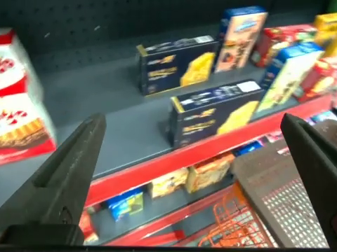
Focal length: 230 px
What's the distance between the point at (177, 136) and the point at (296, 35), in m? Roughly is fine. about 0.44 m
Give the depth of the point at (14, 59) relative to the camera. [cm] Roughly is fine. about 39 cm
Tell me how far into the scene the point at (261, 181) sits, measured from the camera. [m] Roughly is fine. about 0.57 m
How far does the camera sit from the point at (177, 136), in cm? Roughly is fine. about 40 cm
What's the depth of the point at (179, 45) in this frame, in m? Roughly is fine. about 0.47 m
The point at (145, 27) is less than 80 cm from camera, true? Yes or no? yes
